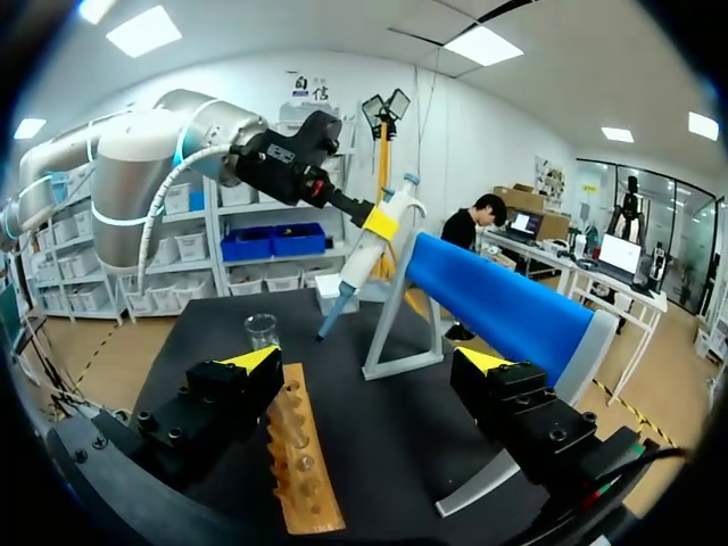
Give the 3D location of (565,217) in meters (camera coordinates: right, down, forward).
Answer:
(2.781, -0.672, 2.491)

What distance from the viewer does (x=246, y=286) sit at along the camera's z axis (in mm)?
1813

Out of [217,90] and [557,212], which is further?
[557,212]

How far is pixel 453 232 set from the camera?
4.981 ft

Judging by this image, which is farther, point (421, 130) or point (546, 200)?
point (546, 200)

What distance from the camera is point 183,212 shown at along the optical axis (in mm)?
1481

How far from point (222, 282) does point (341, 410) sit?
1825 millimetres

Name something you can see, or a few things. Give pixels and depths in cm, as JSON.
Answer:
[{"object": "stand bar", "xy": [501, 308], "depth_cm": 18.7}]

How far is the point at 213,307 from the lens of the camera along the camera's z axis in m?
0.609

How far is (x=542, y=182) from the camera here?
3.212m

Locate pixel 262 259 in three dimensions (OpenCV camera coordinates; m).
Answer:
(-0.828, -0.043, 1.739)

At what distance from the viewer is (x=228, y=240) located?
1.698m

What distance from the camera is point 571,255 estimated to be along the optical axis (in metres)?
1.212

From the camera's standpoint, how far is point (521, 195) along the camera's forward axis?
8.979 ft

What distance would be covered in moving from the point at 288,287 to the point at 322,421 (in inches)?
67.99

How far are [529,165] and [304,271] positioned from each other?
3769mm

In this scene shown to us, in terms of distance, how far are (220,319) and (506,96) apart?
3998mm

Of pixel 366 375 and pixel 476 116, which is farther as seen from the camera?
pixel 476 116
